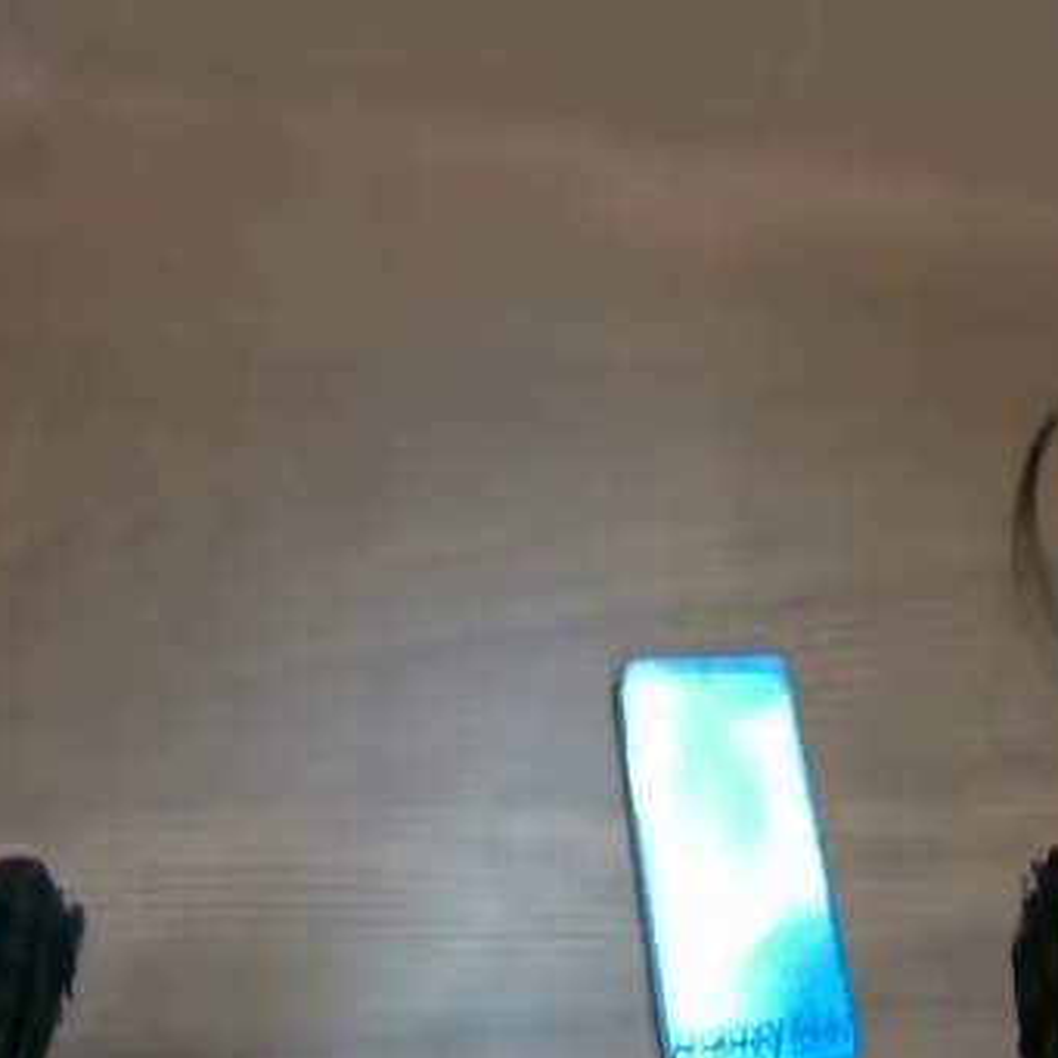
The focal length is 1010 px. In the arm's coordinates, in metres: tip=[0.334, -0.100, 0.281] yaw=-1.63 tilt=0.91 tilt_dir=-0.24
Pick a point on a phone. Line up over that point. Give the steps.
Phone: pixel (752, 978)
Going straight down, the gripper lands at: (370, 991)
Error right in the image: about 0.139 m
Error up in the image: about 0.006 m
Image right, in the arm's axes = (cos(yaw), sin(yaw)) = (cos(-1.63), sin(-1.63)) = (-0.059, -0.998)
Image up, in the arm's axes = (-sin(yaw), cos(yaw)) = (0.998, -0.059)
Move = error right * image right + error up * image up = 0.139 * (-0.059, -0.998) + 0.006 * (0.998, -0.059) = (-0.002, -0.139) m
Target = tip + move = (0.334, -0.100) + (-0.002, -0.139) = (0.332, -0.239) m
Distance to move = sqrt((-0.002)^2 + (-0.139)^2) = 0.139 m
Lined up to begin with (within 0.02 m)? 0.139 >= 0.02, so no
